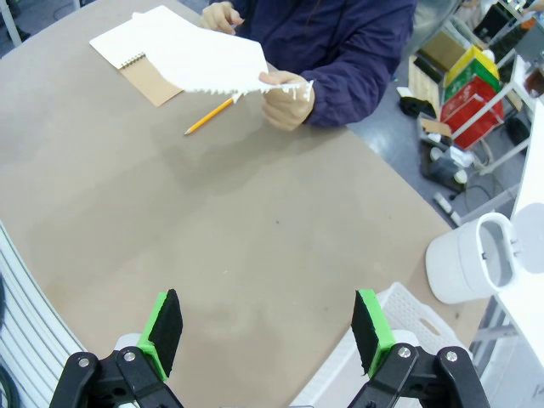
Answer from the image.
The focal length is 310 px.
Depth of the spot at pixel (404, 166) from the viewer? In mm, please.
Answer:
1755
Depth of the spot at pixel (179, 97) from the viewer? In mm, please.
Answer:
525
Depth of the spot at pixel (215, 359) from the viewer? In mm, please.
Answer:
389
Depth of the spot at pixel (324, 111) from the viewer? In mm, please.
Answer:
495
Depth of the spot at pixel (512, 196) from the viewer? In mm, please.
Answer:
1275
